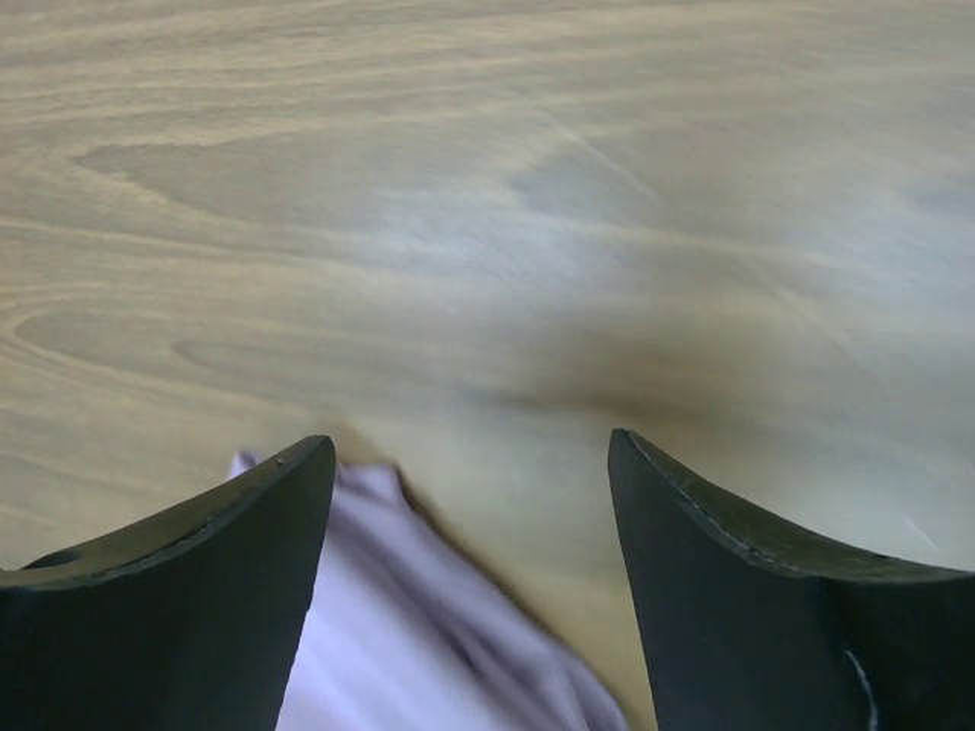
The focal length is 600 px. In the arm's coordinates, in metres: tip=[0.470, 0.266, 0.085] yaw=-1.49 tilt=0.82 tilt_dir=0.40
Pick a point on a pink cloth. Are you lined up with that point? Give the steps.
Pink cloth: pixel (415, 643)
Spot straight below the gripper: (528, 410)
Gap right in the image ≈ -0.037 m
Gap up in the image ≈ -0.081 m
Image right, in the arm's axes = (cos(yaw), sin(yaw)) = (cos(-1.49), sin(-1.49)) = (0.081, -0.997)
Image up, in the arm's axes = (-sin(yaw), cos(yaw)) = (0.997, 0.081)
Move = gap right × image right + gap up × image up = -0.037 × (0.081, -0.997) + (-0.081) × (0.997, 0.081) = (-0.084, 0.030) m
Target = tip + move = (0.470, 0.266) + (-0.084, 0.030) = (0.386, 0.296) m
Length of the move = √((-0.084)² + 0.030²) = 0.089 m
Lined up (within 0.02 m)? 0.089 ≥ 0.02, so no
